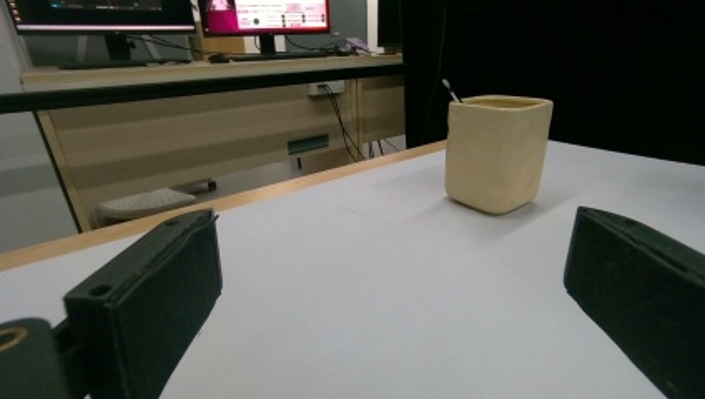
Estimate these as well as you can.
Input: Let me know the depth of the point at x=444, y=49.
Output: Somewhere near 125.2 cm.
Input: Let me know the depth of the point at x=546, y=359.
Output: Somewhere near 20.3 cm.
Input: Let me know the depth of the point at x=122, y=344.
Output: Somewhere near 5.7 cm.
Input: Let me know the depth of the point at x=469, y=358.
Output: Somewhere near 20.6 cm.
